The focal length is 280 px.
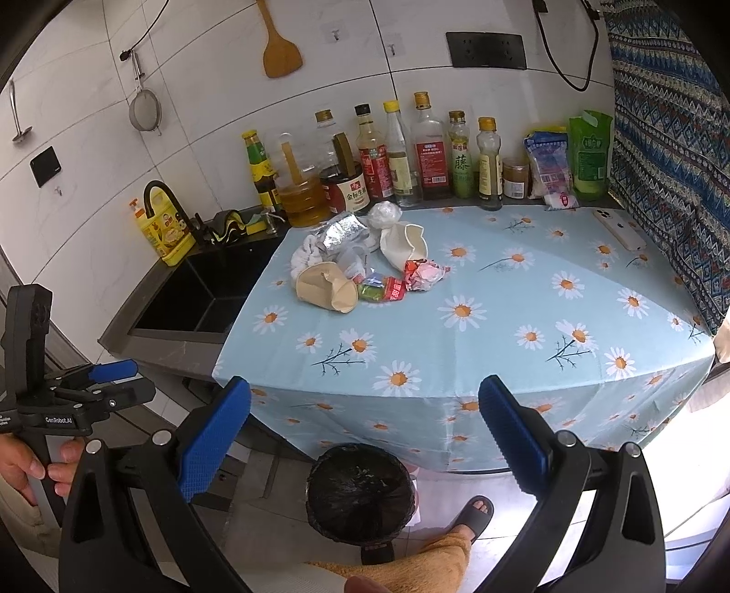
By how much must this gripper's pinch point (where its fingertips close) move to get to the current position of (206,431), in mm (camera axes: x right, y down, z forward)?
(-52, 6, -55)

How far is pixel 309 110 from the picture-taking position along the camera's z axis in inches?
21.41

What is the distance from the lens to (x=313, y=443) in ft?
1.967

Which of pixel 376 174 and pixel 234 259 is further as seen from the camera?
pixel 234 259

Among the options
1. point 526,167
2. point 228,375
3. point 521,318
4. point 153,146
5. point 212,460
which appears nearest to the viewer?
point 212,460

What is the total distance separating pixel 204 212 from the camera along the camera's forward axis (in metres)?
0.815

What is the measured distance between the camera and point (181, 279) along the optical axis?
0.756 metres

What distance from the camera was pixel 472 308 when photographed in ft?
1.224

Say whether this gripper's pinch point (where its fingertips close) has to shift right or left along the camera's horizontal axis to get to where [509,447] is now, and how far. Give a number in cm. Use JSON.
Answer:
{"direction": "right", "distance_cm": 5.0}

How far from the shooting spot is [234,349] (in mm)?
425

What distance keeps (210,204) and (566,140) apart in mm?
1031

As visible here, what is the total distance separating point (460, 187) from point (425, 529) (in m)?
1.125

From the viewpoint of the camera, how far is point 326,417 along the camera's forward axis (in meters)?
0.426

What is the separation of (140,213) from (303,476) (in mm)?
1168

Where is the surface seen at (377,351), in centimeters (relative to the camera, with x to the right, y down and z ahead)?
(2.1, 6.5, 36.3)

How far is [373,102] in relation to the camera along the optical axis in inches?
20.22

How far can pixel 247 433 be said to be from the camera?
3.604 feet

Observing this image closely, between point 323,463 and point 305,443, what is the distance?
6.5cm

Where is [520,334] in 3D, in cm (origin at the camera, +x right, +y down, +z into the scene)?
(20.7, 4.2, 32.1)

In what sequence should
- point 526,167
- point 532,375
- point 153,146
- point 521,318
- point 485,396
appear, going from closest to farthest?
1. point 485,396
2. point 532,375
3. point 521,318
4. point 526,167
5. point 153,146

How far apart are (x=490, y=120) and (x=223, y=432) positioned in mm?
581

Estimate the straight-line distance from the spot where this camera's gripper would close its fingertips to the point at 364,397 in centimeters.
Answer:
21.7

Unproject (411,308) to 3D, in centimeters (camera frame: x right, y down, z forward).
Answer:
(7.2, 0.8, 40.1)

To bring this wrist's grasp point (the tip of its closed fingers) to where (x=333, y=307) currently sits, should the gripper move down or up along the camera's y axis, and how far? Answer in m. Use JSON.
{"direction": "up", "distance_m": 0.030}

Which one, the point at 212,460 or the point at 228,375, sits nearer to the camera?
the point at 212,460

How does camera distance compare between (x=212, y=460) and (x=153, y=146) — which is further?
(x=153, y=146)

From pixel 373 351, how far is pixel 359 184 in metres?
0.395
